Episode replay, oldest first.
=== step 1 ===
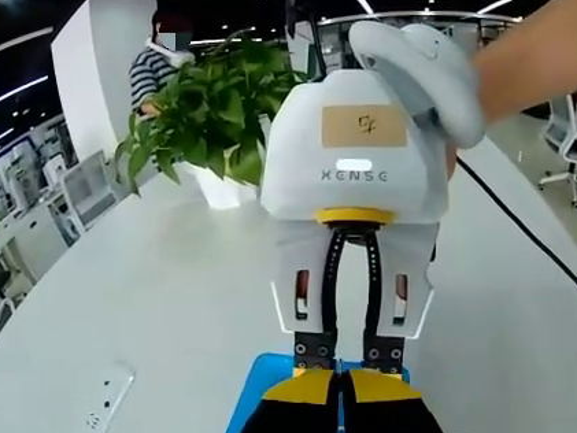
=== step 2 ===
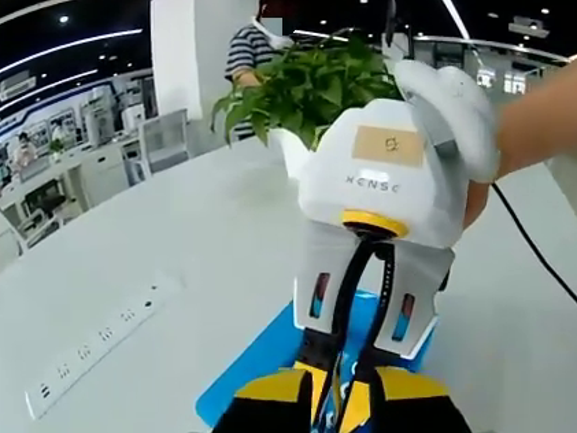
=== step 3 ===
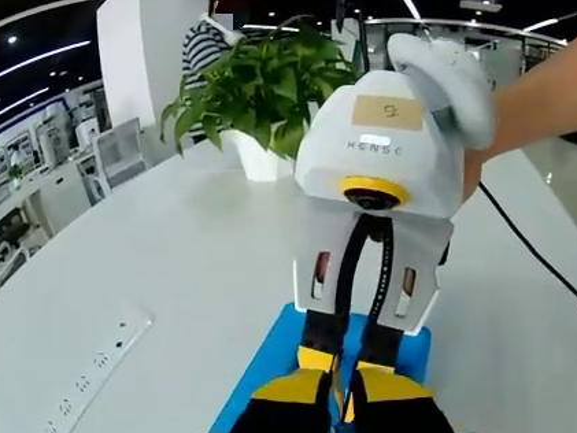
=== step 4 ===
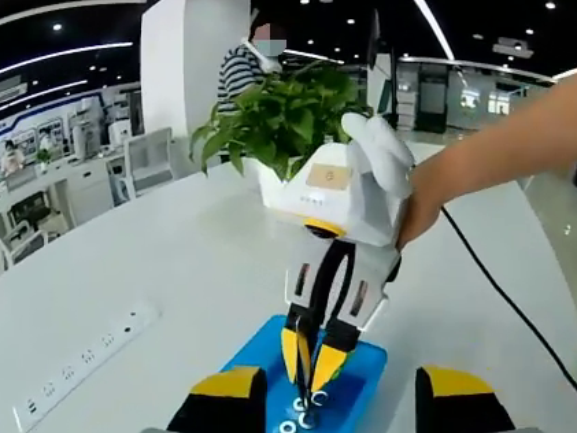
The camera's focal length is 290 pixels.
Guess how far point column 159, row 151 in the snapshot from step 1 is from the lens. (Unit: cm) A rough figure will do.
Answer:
approx. 50 centimetres
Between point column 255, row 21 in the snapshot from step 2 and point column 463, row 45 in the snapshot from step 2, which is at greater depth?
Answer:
point column 463, row 45 in the snapshot from step 2
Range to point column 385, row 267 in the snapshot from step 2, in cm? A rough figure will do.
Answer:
approx. 15 centimetres
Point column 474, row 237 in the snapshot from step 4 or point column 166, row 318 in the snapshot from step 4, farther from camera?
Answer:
point column 474, row 237 in the snapshot from step 4
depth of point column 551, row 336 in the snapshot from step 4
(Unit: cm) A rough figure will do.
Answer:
approx. 23 centimetres
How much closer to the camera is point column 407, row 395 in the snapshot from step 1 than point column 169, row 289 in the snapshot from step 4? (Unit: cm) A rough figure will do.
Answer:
35 centimetres
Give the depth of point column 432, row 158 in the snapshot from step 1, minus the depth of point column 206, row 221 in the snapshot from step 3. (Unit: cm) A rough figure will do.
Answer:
-43 centimetres
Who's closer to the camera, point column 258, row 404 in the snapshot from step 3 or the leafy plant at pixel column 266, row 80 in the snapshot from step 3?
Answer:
point column 258, row 404 in the snapshot from step 3
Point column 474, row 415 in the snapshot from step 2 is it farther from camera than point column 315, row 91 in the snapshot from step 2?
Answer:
no
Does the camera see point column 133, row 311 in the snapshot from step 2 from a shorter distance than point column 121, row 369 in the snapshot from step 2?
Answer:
no
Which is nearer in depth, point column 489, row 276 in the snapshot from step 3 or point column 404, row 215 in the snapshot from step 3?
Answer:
point column 404, row 215 in the snapshot from step 3
